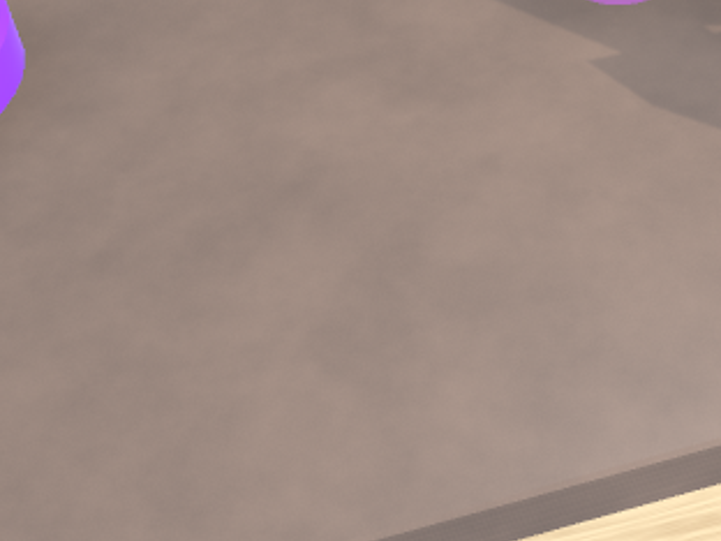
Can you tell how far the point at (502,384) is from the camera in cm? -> ~62.6 centimeters
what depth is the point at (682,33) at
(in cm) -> ~75.6 centimeters
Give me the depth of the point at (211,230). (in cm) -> ~70.9 centimeters
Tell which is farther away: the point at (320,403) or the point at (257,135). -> The point at (257,135)
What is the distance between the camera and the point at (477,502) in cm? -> ~59.1 centimeters
